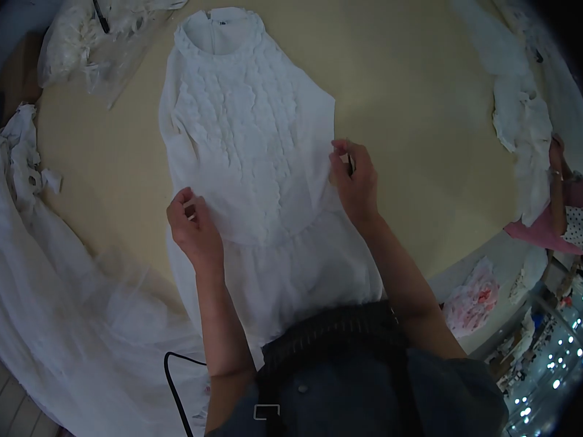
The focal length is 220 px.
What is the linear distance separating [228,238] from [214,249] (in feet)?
0.295

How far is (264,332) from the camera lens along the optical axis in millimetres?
461

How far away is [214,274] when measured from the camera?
317 mm

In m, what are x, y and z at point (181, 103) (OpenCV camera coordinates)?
(-0.188, -0.208, 0.324)

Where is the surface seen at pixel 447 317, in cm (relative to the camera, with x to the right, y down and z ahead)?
(141.8, 84.0, 148.9)

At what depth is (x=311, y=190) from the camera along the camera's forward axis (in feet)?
1.348

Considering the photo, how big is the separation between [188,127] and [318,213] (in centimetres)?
28.3

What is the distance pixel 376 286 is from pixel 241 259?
0.317 m

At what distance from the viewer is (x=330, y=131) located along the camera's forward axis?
1.252ft

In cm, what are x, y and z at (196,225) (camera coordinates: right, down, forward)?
(-14.1, 1.1, 31.5)

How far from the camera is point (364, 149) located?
1.123ft

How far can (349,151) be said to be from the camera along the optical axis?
345 mm

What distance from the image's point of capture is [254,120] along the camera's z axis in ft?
1.218

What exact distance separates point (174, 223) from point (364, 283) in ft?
1.311

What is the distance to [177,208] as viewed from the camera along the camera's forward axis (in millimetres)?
315

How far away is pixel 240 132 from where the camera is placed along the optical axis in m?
0.376

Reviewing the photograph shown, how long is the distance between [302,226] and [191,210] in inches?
8.11
